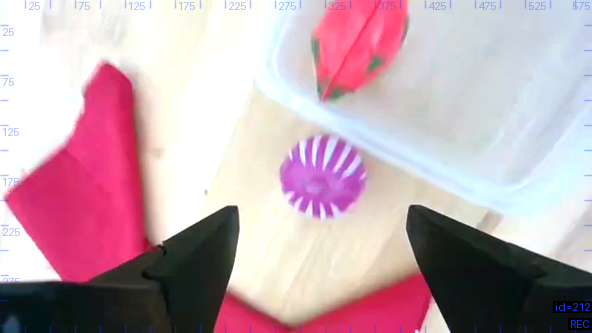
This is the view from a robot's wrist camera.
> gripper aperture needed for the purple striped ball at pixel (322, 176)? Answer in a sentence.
The physical width of the purple striped ball at pixel (322, 176) comes out to 5.2 cm.
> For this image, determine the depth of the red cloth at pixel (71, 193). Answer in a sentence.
The depth of the red cloth at pixel (71, 193) is 25.6 cm.
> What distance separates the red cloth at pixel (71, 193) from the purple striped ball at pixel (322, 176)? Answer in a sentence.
A string stretched from the red cloth at pixel (71, 193) to the purple striped ball at pixel (322, 176) would measure 22.5 cm.
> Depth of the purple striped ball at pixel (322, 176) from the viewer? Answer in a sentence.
The camera sees the purple striped ball at pixel (322, 176) at a depth of 17.8 cm.
